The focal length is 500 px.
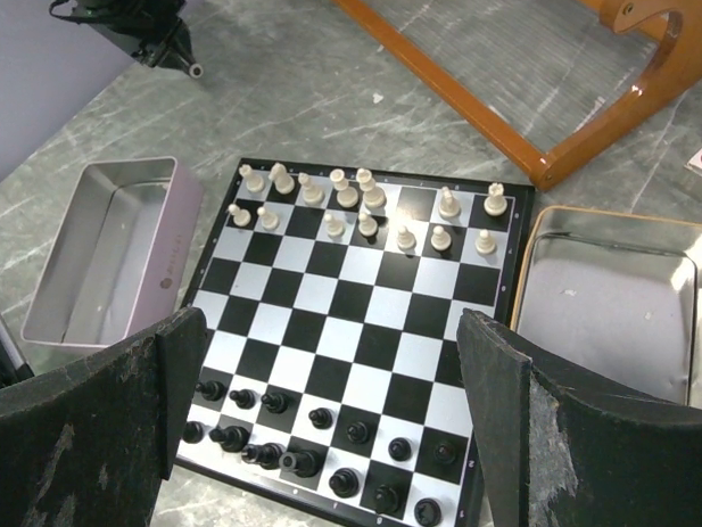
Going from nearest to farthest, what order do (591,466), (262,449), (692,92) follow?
1. (591,466)
2. (262,449)
3. (692,92)

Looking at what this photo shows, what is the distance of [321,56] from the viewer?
1.805 feet

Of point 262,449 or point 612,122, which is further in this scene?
point 612,122

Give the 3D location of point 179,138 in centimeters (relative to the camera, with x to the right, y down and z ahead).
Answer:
(-19.5, -14.2, 55.6)

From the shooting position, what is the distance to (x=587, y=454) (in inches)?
2.67

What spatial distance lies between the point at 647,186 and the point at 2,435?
44.5 centimetres

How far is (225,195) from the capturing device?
1.588 ft

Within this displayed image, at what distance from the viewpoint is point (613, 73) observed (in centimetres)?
44.4

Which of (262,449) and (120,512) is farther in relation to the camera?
(262,449)

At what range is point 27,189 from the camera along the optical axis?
58.8 cm

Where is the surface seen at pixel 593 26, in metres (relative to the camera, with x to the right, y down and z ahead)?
(0.233, -0.228, 0.470)

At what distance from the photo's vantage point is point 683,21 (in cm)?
32.4

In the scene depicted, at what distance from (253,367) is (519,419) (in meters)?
0.330

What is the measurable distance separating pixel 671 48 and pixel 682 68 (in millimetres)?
44

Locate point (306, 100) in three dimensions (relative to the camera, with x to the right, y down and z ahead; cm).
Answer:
(-4.8, -17.5, 52.9)

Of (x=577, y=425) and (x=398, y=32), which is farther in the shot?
(x=398, y=32)

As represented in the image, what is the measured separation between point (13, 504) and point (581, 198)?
421 mm

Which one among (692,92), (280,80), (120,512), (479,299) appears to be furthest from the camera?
(280,80)

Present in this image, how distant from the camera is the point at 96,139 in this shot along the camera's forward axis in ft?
1.943

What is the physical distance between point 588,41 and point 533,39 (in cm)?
5.1

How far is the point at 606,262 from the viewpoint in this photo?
1.225 ft

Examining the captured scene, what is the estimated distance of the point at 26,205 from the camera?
0.577 metres

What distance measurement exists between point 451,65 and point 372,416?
1.147 ft
